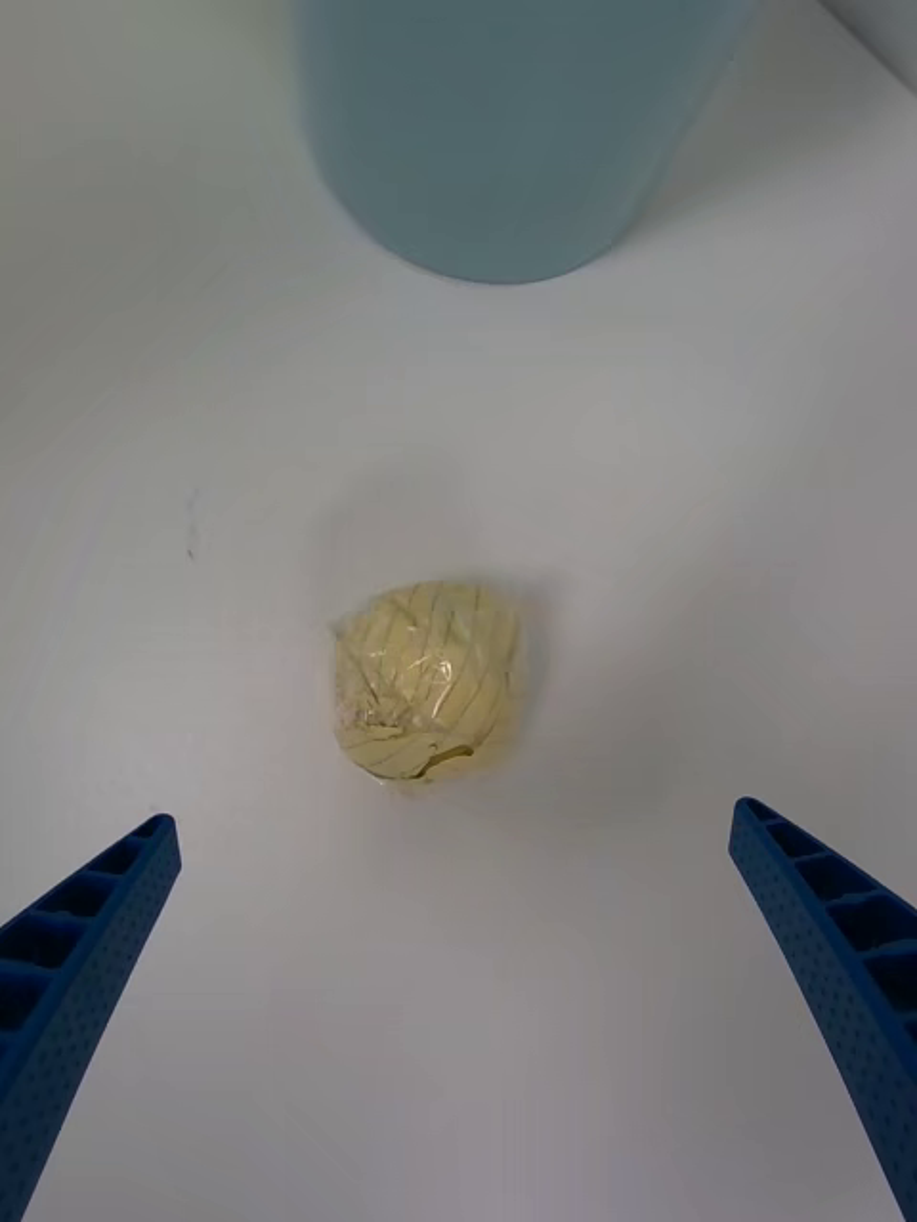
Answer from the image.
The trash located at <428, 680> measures 6.0 cm across.
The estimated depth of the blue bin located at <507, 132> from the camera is 21.2 cm.
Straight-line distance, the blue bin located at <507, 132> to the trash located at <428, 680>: 15.9 cm.
